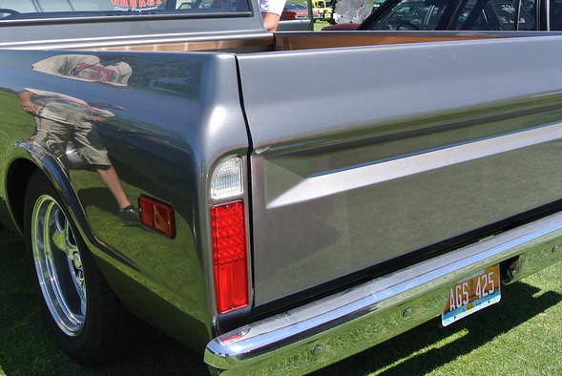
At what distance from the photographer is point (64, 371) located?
8.47 feet

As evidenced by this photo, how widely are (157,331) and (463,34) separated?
2.08 metres

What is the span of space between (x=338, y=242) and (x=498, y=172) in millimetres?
781

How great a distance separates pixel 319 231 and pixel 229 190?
33cm

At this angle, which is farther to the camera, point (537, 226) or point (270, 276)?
point (537, 226)

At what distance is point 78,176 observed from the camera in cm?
207

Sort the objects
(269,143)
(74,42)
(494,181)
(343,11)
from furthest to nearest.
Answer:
1. (343,11)
2. (74,42)
3. (494,181)
4. (269,143)

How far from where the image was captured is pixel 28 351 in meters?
2.73

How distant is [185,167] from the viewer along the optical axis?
1589mm

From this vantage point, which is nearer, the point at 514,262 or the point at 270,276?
the point at 270,276

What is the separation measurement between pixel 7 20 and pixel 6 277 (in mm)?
1453

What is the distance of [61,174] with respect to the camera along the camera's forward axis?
85.4 inches

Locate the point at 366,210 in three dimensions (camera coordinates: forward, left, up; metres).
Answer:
(1.89, -0.26, -0.07)

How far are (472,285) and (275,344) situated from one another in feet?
3.02

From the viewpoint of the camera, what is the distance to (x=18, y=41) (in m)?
3.19

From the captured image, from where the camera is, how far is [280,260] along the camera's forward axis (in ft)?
5.66

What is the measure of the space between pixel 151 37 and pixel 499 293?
2440mm

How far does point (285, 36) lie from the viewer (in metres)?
4.01

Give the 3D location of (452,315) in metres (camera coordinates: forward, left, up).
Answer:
(2.22, -0.61, -0.46)

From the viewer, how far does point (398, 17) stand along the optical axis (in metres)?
5.82

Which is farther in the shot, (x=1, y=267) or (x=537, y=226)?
(x=1, y=267)

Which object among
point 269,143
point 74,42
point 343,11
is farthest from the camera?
point 343,11

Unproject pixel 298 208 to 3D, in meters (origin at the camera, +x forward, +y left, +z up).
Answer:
(1.72, -0.05, -0.06)
